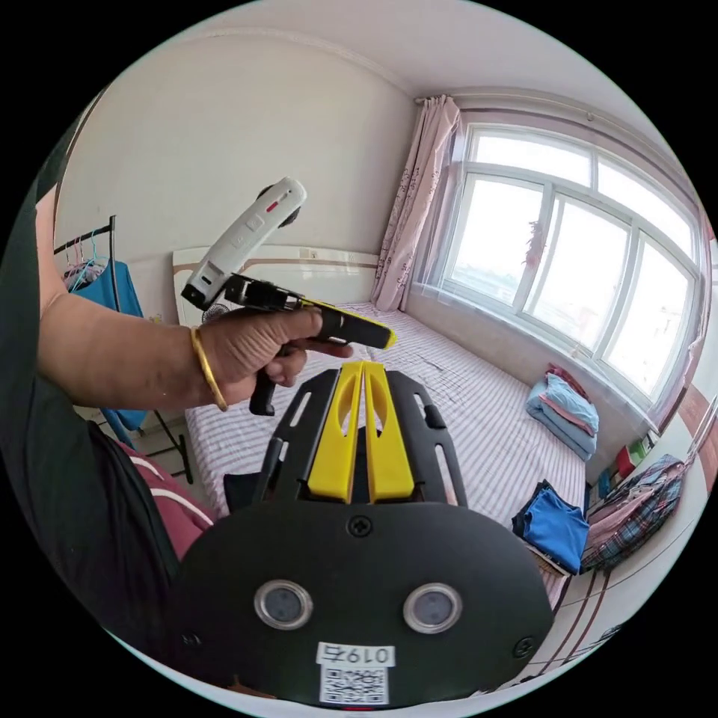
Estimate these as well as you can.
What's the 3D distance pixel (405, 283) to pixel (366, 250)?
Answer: around 533 mm
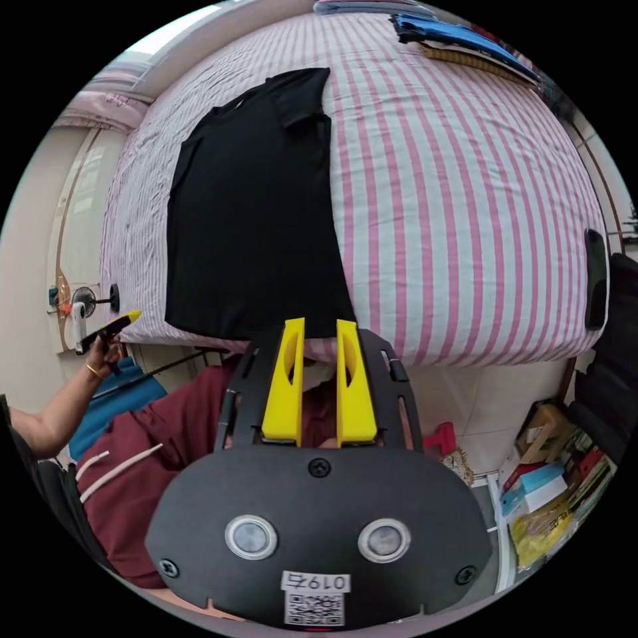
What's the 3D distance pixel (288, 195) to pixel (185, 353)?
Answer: around 1465 mm
